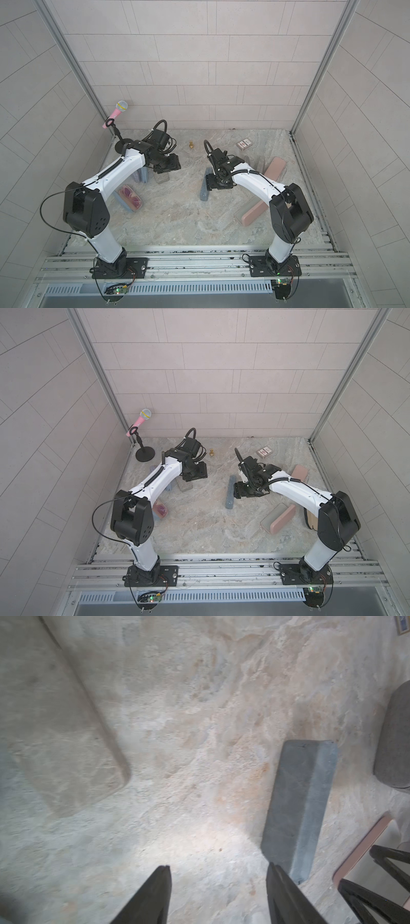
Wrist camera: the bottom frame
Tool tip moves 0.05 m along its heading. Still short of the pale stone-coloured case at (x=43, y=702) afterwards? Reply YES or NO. YES
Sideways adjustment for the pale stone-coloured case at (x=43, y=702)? Around 5 in left.
